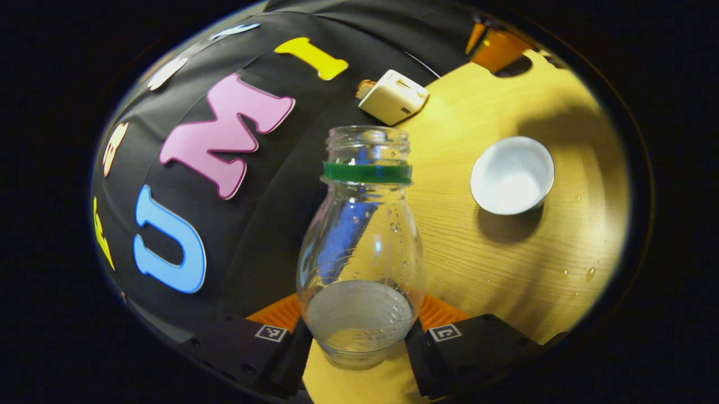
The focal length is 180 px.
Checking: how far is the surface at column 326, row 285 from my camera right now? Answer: 6.7 cm
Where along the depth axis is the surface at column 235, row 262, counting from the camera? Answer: 36.6 cm
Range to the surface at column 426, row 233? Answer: 22.8 cm
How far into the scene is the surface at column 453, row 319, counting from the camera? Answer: 6.4 cm
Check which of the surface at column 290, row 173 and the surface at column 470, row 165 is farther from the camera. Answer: the surface at column 290, row 173
